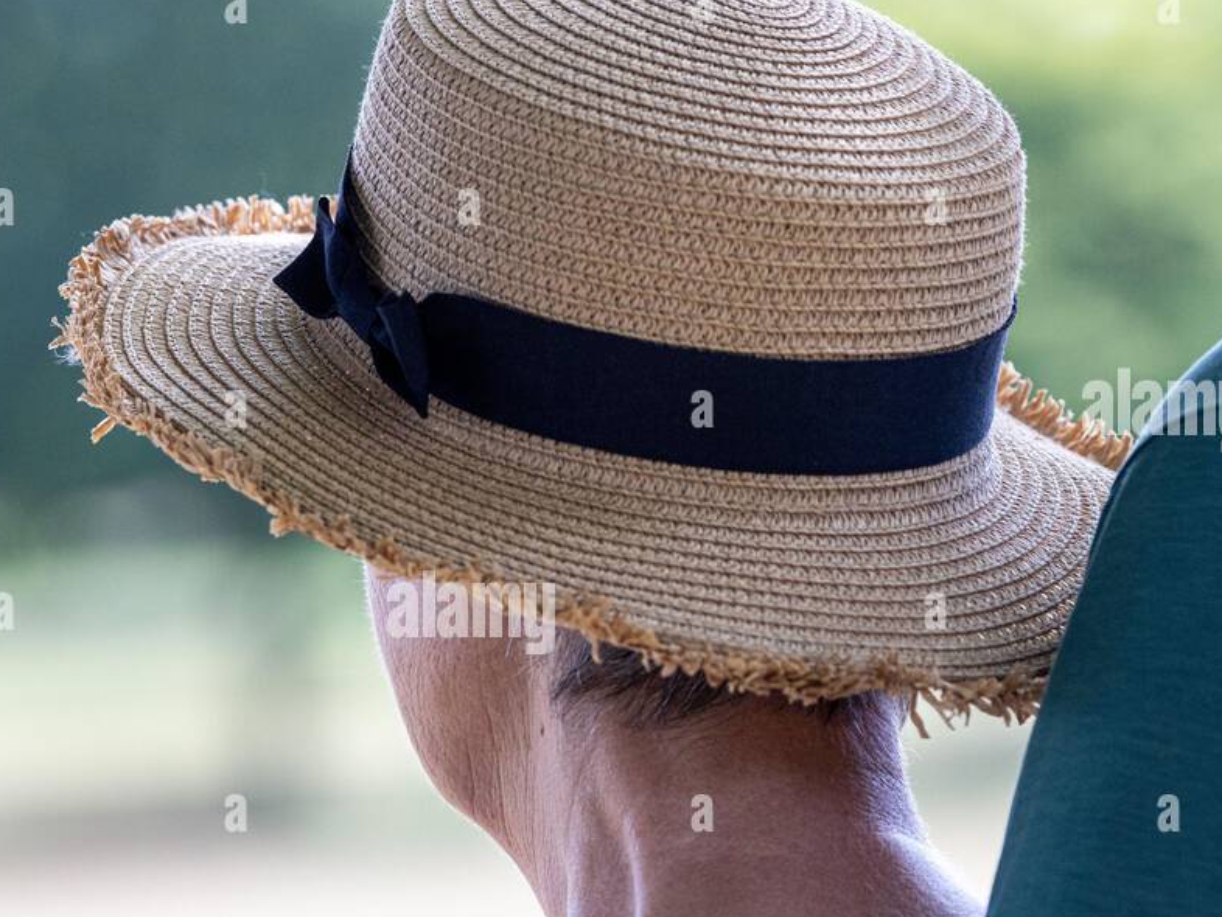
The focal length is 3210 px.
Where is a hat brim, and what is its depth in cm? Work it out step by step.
Pixel: (591, 513)
Endpoints: (66, 334), (1059, 627)
Size in the image = sqrt((1059 - 66)^2 + (627 - 334)^2) = 1035 px
True size: about 31.4 cm
Depth = focal length * true size / size in the image = 3210 * 31.4 / 1035 = 97.4 cm
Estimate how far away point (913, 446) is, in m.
0.982
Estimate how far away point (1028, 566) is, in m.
1.009
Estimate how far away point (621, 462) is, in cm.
96.2
